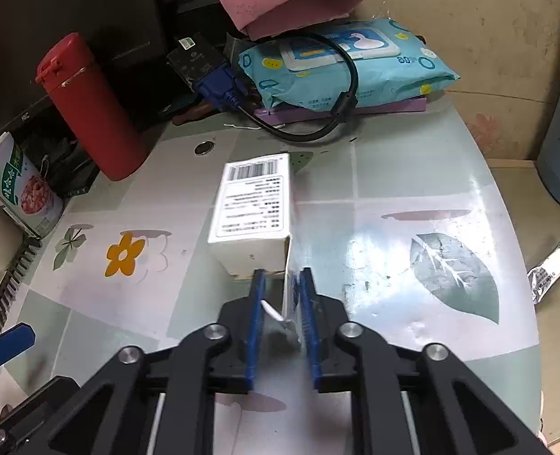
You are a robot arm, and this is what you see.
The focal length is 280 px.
Which object lies further away from the lens, point [228, 282] or point [265, 211]? Answer: point [228, 282]
What's the camera depth reading for point [100, 108]? A rough figure will do. Answer: 0.20 m
which is nearer, point [120, 5] or the small white cardboard box Answer: the small white cardboard box
